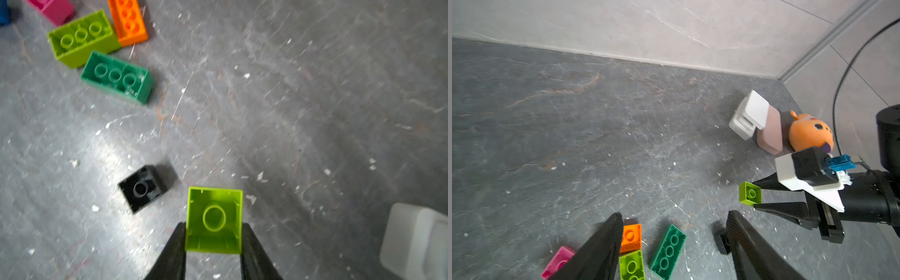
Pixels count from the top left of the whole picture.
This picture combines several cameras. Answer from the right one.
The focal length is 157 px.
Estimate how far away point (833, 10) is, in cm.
52.2
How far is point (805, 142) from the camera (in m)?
0.449
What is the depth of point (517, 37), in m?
0.348
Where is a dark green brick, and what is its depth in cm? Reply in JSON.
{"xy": [668, 250], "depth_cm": 24.8}
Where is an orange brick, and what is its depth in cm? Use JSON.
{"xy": [630, 237], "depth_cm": 24.4}
